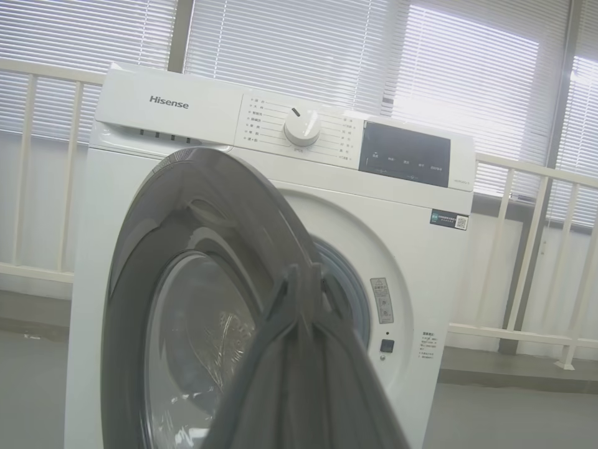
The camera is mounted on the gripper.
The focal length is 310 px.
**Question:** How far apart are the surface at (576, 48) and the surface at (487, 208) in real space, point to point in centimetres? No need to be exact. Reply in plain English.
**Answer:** It comes to 99 centimetres.

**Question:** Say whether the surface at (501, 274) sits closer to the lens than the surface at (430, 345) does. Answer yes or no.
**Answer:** no

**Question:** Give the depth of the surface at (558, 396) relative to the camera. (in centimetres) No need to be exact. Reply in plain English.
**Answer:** Roughly 128 centimetres.

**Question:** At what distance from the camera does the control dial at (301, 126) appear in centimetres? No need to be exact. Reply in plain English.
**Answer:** It's about 46 centimetres away.

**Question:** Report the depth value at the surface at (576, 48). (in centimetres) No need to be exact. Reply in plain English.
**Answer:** 150 centimetres or so.

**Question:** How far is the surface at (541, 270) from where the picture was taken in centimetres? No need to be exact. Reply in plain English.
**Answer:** Roughly 149 centimetres.

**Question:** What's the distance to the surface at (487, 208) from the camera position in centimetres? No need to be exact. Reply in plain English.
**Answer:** I'd estimate 147 centimetres.

